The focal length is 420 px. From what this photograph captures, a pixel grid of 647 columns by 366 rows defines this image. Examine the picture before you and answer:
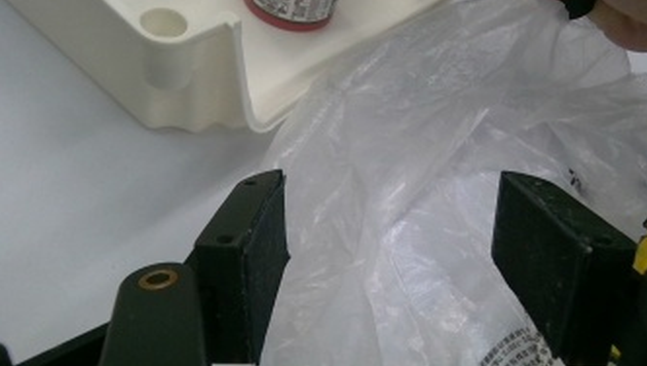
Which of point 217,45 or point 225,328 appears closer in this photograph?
point 225,328

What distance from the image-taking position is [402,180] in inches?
9.00

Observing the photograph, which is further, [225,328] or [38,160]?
[38,160]

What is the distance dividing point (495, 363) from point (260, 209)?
15.7 cm

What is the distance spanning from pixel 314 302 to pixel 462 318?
7.4 centimetres

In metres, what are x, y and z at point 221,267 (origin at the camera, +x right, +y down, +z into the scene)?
(-0.018, 0.015, 0.074)

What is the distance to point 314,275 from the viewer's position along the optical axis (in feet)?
0.638

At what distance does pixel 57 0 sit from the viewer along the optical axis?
0.615 feet

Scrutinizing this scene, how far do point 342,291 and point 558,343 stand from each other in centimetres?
12.0

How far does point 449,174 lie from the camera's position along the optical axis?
24.7cm

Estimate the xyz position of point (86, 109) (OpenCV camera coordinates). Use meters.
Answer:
(-0.117, -0.036, 0.218)

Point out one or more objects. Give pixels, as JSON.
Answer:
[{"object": "crumpled clear plastic bag", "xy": [423, 109]}, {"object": "bin", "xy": [188, 88]}]

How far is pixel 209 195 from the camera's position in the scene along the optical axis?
0.686ft

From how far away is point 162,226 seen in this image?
196mm

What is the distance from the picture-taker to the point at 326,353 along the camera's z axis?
0.175 meters

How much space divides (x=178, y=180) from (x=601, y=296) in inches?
7.23

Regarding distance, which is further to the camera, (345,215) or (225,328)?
(345,215)

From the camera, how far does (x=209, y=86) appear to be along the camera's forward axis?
18.8cm
